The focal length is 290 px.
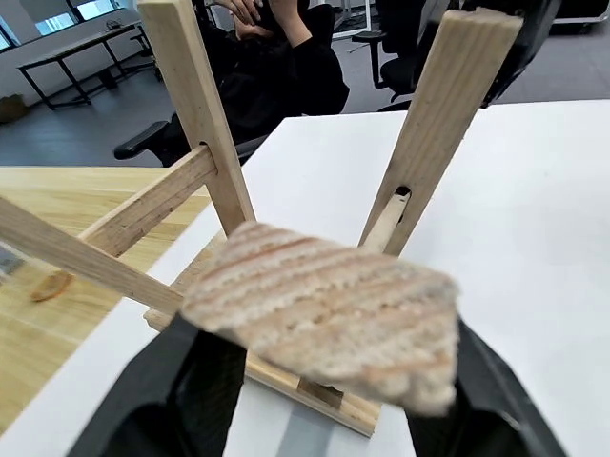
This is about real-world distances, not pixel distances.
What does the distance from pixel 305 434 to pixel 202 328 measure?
21.9 cm

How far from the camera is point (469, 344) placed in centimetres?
6.6

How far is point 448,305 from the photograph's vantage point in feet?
0.206

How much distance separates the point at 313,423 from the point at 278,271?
222mm

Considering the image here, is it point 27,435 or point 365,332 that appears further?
point 27,435

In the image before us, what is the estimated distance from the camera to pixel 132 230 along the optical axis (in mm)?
146

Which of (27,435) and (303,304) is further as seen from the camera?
(27,435)

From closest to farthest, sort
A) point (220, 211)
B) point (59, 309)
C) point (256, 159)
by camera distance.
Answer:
point (220, 211) < point (59, 309) < point (256, 159)

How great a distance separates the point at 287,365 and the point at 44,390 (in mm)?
403

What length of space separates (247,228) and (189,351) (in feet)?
0.107

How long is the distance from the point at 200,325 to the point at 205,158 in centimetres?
13.9

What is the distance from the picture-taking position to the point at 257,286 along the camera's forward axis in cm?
6.4

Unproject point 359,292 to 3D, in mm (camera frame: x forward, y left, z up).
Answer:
(62, -10, -9)

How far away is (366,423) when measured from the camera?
0.207 m

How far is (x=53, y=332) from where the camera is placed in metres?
0.386

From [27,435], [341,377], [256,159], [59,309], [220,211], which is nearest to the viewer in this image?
[341,377]

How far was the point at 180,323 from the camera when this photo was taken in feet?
0.218

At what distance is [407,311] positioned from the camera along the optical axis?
0.060m

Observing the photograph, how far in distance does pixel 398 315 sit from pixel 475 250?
0.303 m

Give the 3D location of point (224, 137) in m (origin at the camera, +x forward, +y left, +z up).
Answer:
(0.173, 0.053, 0.068)

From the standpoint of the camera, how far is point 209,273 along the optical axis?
0.069 metres

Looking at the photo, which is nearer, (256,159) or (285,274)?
(285,274)

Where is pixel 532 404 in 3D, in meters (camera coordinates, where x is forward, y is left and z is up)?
(0.059, -0.045, -0.032)
